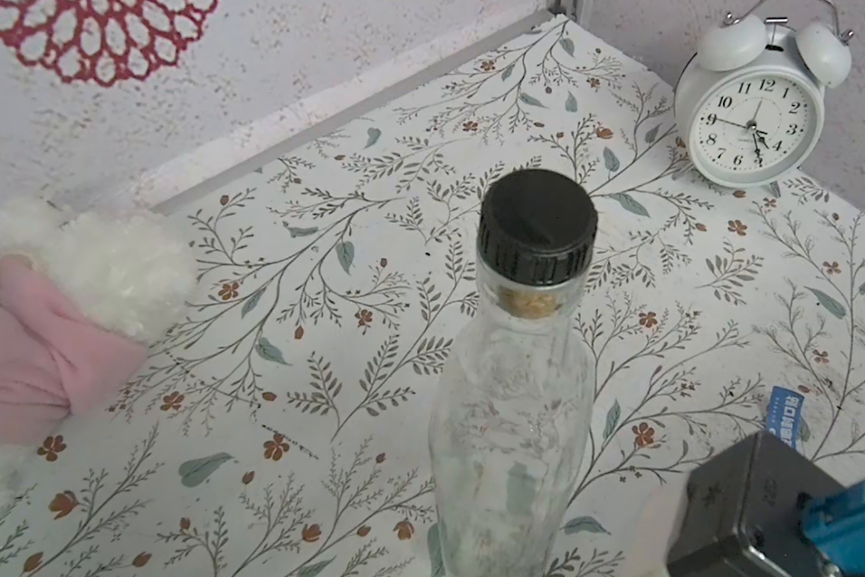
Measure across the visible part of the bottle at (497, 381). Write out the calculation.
True size ≈ 5.1 cm
Edges: (442, 374), (593, 394)
Size in the image = √((593 − 442)² + (394 − 374)²) = 152 px
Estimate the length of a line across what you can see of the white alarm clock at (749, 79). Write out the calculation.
True size ≈ 11.2 cm
Edges: (695, 52), (823, 116)
Size in the image = √((823 − 695)² + (116 − 52)²) = 143 px
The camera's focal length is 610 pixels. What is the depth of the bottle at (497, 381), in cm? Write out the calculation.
Distance from the camera = focal length × true size ÷ size in the image = 610 × 5.1 ÷ 152 = 20.5 cm
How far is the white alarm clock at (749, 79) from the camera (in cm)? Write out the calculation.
Distance from the camera = focal length × true size ÷ size in the image = 610 × 11.2 ÷ 143 = 47.8 cm
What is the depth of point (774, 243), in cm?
49.8
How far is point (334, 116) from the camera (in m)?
0.571
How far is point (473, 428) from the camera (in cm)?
20.2
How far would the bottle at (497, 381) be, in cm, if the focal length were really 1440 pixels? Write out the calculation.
Distance from the camera = focal length × true size ÷ size in the image = 1440 × 5.1 ÷ 152 = 48.3 cm
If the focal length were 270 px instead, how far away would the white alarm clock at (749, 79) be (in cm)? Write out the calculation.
Distance from the camera = focal length × true size ÷ size in the image = 270 × 11.2 ÷ 143 = 21.1 cm
